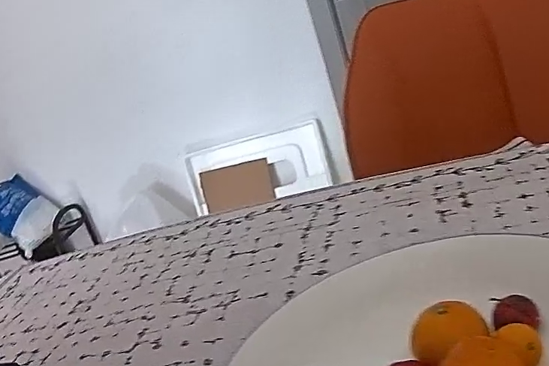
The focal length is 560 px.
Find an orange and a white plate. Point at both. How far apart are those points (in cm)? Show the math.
Orange: pixel (444, 322), depth ≈ 25.4 cm
White plate: pixel (312, 363), depth ≈ 28.3 cm
Gap across the image ≈ 6.7 cm
Depth gap = 28.3 − 25.4 = 2.9 cm
Distance = √(gap across the image² + depth gap²) = √(6.7² + 2.9²) = 7.3 cm
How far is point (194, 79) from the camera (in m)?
1.73
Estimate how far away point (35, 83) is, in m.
1.75
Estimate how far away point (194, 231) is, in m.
0.55
